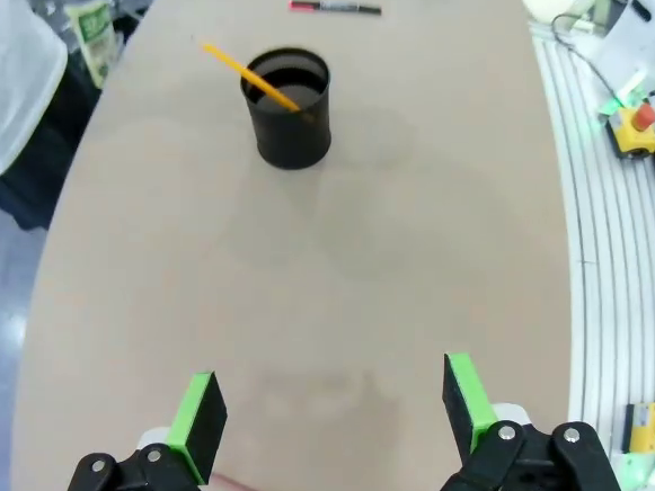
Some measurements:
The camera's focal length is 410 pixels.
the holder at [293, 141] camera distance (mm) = 387
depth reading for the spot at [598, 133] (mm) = 617
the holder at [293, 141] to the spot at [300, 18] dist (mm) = 255
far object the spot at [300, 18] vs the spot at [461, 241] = spot at [300, 18]
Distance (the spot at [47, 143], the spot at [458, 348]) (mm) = 661
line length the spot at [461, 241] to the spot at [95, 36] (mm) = 1893
